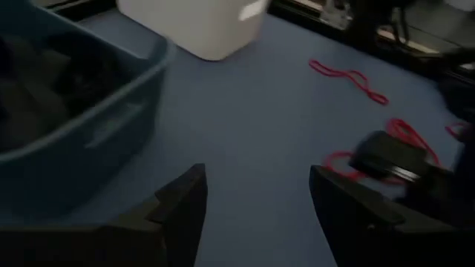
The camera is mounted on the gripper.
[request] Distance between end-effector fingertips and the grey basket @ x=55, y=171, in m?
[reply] 0.100
